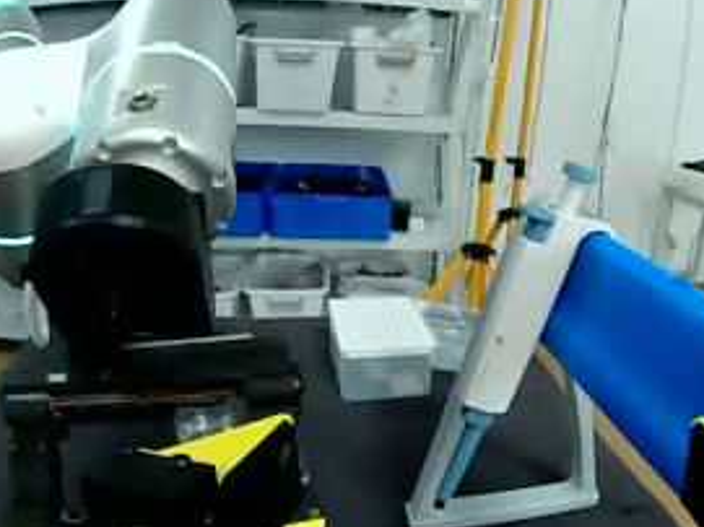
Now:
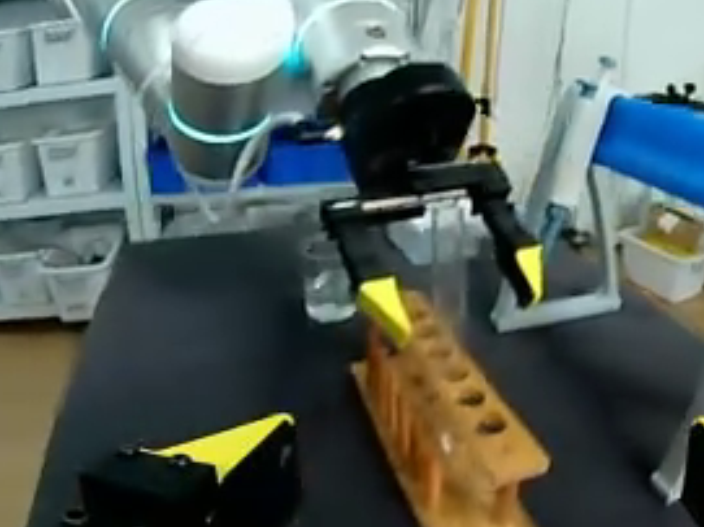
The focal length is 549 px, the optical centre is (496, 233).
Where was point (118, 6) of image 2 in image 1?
out of view
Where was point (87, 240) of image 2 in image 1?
hidden
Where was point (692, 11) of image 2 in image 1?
out of view
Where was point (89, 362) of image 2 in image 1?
out of view
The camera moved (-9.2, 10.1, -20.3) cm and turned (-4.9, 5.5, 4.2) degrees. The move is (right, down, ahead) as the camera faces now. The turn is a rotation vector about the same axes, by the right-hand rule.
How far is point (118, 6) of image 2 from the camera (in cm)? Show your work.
Same point in image 1: out of view, so can't triangulate
Depth by eye ≈ 45.0 cm
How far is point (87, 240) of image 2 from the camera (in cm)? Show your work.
Same point in image 1: hidden, so can't triangulate
Depth by eye ≈ 174.6 cm
